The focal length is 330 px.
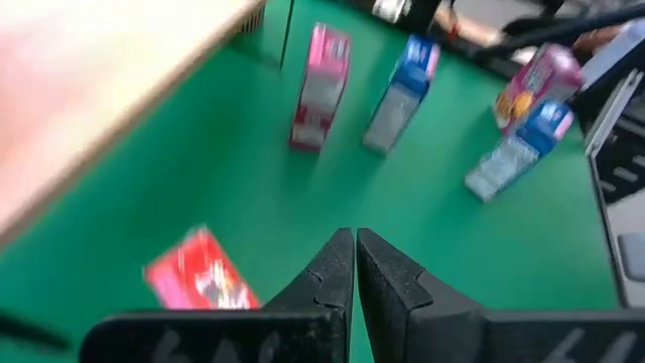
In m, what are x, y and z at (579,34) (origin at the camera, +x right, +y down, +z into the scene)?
(0.425, -0.250, 0.539)

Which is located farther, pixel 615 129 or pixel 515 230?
pixel 615 129

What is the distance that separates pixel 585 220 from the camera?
18.51 inches

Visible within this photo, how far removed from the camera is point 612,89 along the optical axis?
563 millimetres

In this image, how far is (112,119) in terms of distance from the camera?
0.192 meters

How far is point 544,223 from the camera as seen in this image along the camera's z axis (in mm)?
444

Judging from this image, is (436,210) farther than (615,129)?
No

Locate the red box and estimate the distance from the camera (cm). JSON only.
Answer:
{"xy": [197, 272], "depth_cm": 17.8}

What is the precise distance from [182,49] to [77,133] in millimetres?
97

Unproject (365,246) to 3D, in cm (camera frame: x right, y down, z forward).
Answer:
(1.1, 1.7, 9.0)

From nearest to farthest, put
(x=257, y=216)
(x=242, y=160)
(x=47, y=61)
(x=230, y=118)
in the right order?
(x=47, y=61) → (x=257, y=216) → (x=242, y=160) → (x=230, y=118)

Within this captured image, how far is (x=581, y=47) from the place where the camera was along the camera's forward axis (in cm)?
117.8

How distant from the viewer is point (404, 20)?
1.981 feet

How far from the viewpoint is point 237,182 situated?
35.9 centimetres

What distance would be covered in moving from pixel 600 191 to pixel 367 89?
0.401 m

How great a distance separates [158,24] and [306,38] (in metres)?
0.322

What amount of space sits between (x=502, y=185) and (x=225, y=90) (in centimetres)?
37.4

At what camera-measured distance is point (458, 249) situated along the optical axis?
1.260ft
